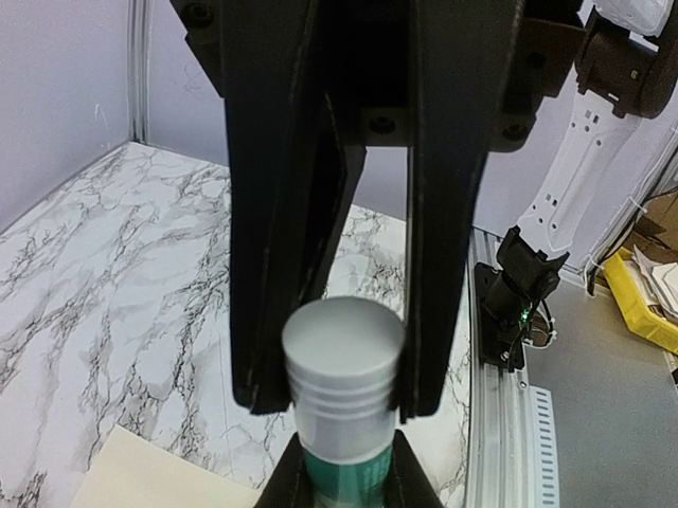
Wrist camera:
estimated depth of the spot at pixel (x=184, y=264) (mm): 432
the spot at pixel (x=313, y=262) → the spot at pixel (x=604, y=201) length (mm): 693
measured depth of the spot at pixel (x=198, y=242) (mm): 464
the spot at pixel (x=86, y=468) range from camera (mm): 225
